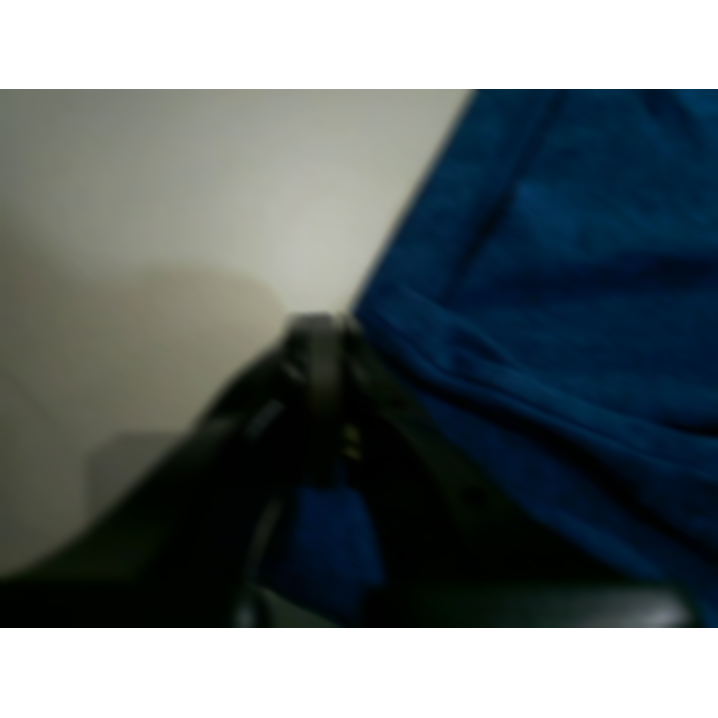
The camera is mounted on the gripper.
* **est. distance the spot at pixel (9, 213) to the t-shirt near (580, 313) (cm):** 20.3
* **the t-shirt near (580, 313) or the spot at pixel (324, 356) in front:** spot at pixel (324, 356)
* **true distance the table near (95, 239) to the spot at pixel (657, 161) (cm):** 18.4
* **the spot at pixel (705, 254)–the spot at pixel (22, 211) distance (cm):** 22.7
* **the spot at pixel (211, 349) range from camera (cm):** 13.1
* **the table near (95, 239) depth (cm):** 13.8
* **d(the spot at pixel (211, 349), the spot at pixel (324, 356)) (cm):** 5.1
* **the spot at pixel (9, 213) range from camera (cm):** 14.2
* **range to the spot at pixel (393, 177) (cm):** 13.3
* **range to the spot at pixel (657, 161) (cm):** 12.9
